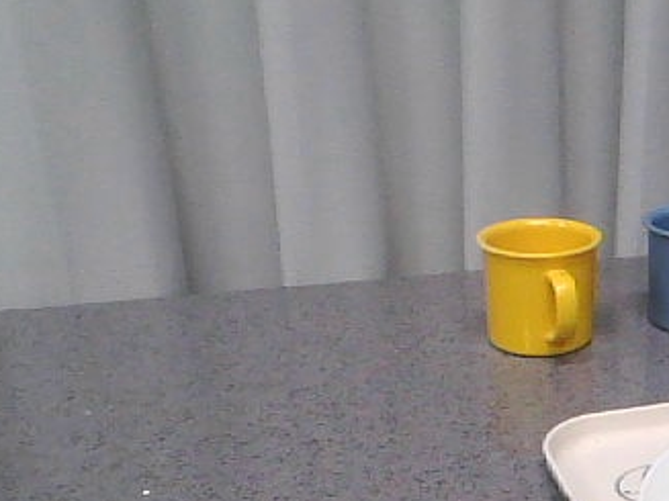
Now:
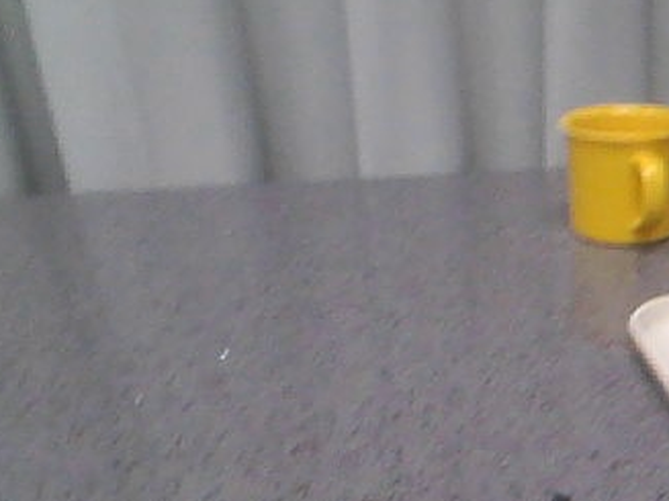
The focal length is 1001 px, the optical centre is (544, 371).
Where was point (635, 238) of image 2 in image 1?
[549, 349]
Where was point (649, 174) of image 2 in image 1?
[562, 290]
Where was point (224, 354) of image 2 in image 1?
[147, 490]
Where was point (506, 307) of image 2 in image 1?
[425, 429]
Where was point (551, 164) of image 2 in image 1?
[470, 267]
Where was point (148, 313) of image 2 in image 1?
[70, 448]
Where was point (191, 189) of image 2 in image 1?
[113, 303]
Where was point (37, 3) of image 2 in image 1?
out of view
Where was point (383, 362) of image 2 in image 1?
[305, 495]
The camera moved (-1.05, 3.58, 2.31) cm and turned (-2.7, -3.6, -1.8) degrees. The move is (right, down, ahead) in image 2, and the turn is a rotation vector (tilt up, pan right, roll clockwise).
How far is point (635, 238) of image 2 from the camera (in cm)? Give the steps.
In image 1: (549, 349)
Lens distortion: small
Without the rotation = (549, 349) rotated by (2.7, 3.6, 1.8) degrees = (614, 303)
Parallax in y = 303 - 238 = 65 px
Pixels from centre = 303 - 371 = -68 px
Depth = (focal length * move down - pixels from centre * move ahead) / parallax = (1001 * 3.58 - (-68) * 2.31) / 65 = (3583.58 - (-157.08)) / 65 = 3740.66 / 65 = 57.5 cm
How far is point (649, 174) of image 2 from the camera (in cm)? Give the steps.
In image 1: (562, 290)
Lens distortion: small
Without the rotation = (562, 290) rotated by (2.7, 3.6, 1.8) degrees = (629, 244)
Parallax in y = 244 - 174 = 70 px
Pixels from centre = 244 - 371 = -127 px
Depth = (focal length * move down - pixels from centre * move ahead) / parallax = (1001 * 3.58 - (-127) * 2.31) / 70 = (3583.58 - (-293.37)) / 70 = 3876.95 / 70 = 55.4 cm
